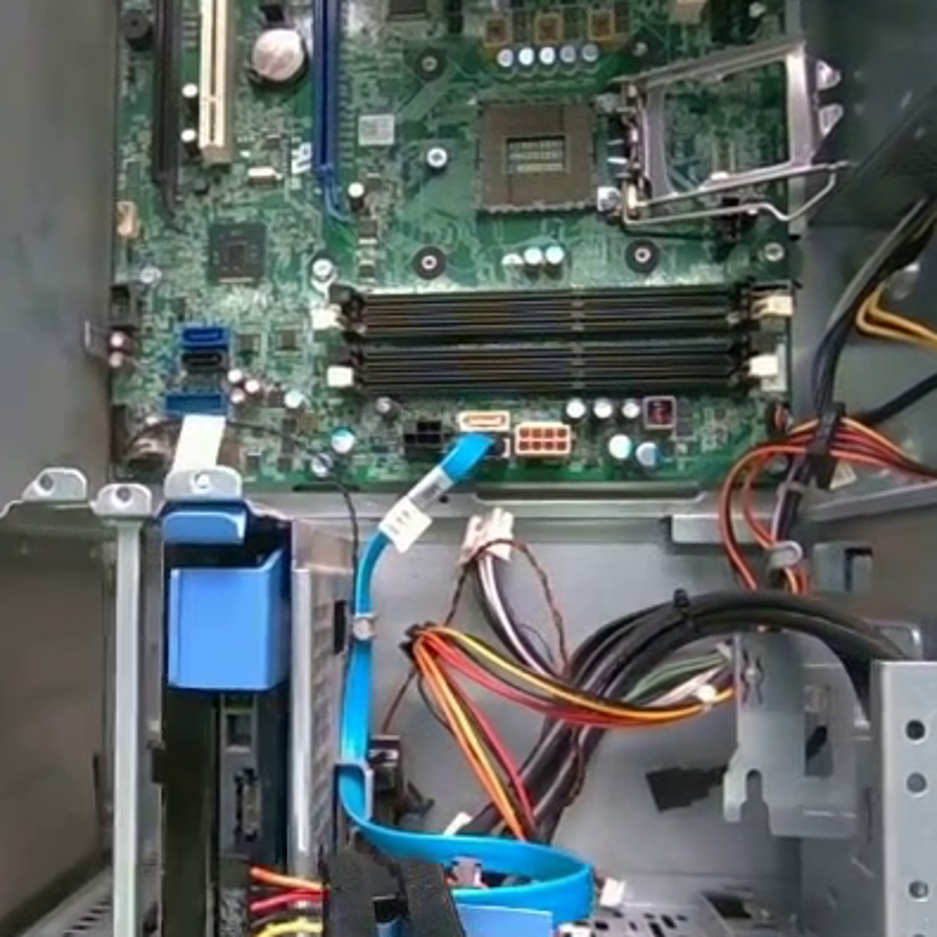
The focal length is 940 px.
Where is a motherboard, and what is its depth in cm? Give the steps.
Location: (421, 219)
Endpoints: (117, 221), (788, 221)
Span in pixels = 788 − 117 = 671 px
Actual span ≈ 24.0 cm
Distance = focal length × actual span ÷ span in pixels = 940 × 24.0 ÷ 671 = 33.6 cm
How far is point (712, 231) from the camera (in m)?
0.326
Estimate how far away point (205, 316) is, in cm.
35.1
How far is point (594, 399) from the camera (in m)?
0.328
